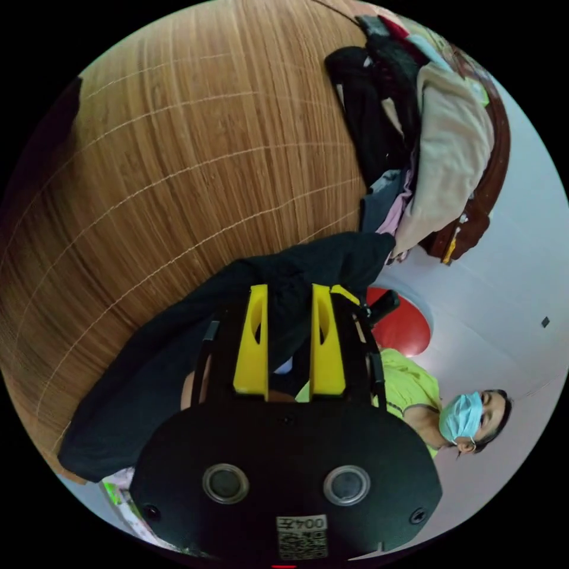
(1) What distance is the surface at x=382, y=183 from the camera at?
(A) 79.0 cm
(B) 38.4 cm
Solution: (B) 38.4 cm
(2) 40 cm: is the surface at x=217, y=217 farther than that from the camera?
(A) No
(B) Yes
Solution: (A) No
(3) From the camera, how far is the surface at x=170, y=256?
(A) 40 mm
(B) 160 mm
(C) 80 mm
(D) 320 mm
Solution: (B) 160 mm
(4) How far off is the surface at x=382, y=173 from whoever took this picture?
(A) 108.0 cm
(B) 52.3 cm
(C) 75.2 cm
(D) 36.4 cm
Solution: (D) 36.4 cm
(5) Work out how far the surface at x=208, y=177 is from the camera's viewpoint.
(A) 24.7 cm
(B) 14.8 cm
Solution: (B) 14.8 cm
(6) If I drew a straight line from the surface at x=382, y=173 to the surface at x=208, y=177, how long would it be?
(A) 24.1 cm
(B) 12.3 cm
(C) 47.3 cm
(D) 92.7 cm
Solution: (C) 47.3 cm
